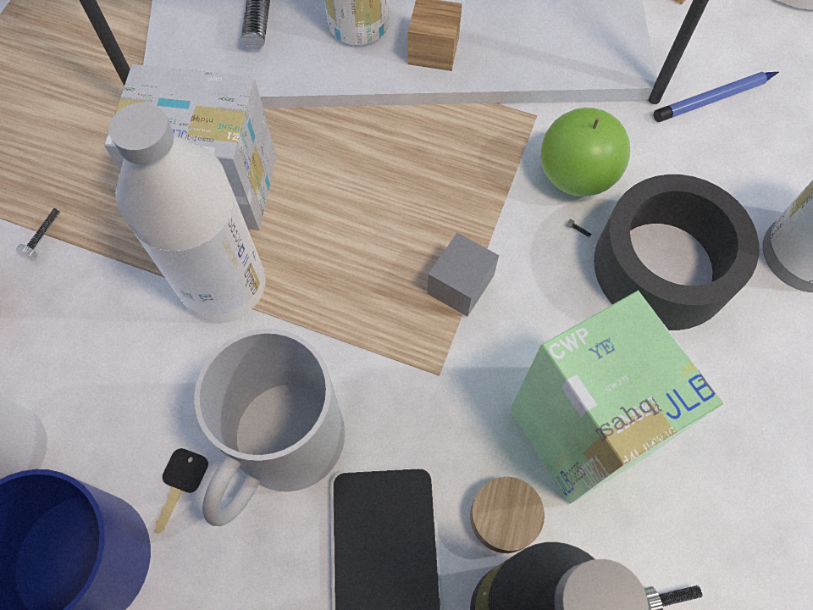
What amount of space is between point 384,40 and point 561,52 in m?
0.15

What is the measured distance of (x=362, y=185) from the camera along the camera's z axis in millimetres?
599

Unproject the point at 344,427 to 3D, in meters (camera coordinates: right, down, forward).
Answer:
(-0.043, 0.085, 0.517)

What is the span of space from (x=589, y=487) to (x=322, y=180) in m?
0.32

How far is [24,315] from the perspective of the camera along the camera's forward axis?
55.6 cm

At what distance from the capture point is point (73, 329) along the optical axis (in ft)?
1.81

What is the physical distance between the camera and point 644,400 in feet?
1.28

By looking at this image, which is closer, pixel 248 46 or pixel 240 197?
pixel 240 197

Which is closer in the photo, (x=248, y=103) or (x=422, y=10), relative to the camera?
(x=248, y=103)

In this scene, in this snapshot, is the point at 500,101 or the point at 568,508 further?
the point at 500,101

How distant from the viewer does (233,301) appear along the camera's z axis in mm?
527

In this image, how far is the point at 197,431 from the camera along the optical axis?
1.712 feet

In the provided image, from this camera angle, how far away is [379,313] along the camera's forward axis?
1.820ft

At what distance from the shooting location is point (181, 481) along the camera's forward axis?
50.5 centimetres

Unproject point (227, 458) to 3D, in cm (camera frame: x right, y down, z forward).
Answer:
(-10.2, 8.8, 42.4)

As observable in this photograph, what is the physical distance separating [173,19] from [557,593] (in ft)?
1.89

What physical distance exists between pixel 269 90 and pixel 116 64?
0.12 meters
